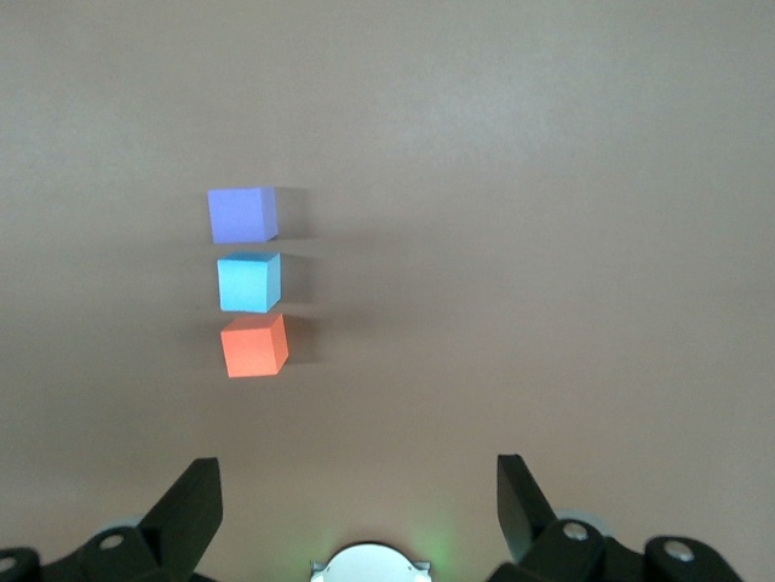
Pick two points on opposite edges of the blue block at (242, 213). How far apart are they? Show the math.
Physical size ≈ 5.8 cm
Edges: (241, 188), (245, 241)
Size in pixels = √((245 − 241)² + (241 − 188)²) = 53 px
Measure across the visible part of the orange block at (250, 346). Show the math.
Physical size ≈ 7.7 cm
Edges: (224, 350), (286, 341)
Size in pixels = √((286 − 224)² + (350 − 341)²) = 63 px
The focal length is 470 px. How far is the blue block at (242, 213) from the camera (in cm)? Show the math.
Distance from the camera = focal length × physical size ÷ size in pixels = 470 × 5.8 ÷ 53 = 51.4 cm
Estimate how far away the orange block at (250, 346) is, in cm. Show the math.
Distance from the camera = focal length × physical size ÷ size in pixels = 470 × 7.7 ÷ 63 = 57.4 cm
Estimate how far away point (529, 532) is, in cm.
11.5
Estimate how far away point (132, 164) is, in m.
0.571
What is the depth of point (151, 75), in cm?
54.3
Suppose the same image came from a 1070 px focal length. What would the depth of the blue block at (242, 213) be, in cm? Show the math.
Distance from the camera = focal length × physical size ÷ size in pixels = 1070 × 5.8 ÷ 53 = 117.1 cm
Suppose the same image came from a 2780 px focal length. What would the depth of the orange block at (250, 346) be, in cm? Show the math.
Distance from the camera = focal length × physical size ÷ size in pixels = 2780 × 7.7 ÷ 63 = 339.8 cm
